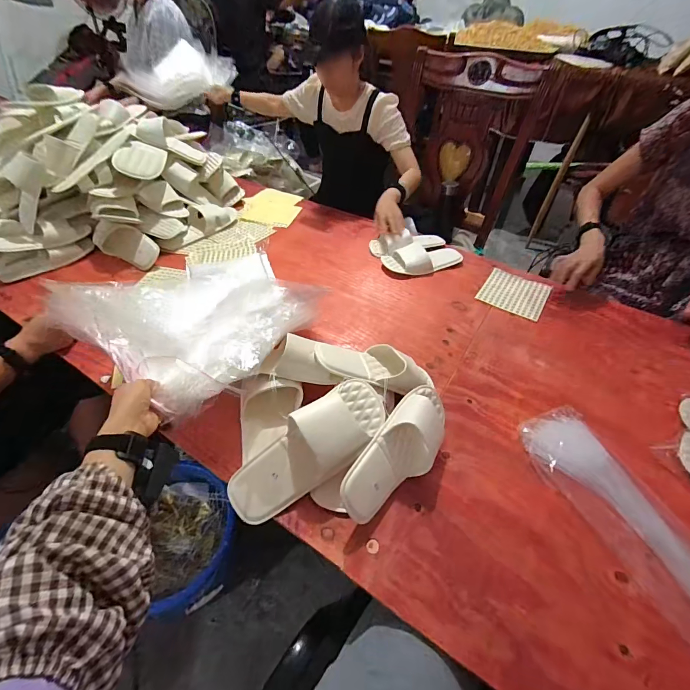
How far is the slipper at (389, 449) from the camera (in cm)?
57.0
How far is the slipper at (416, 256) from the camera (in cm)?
101.7
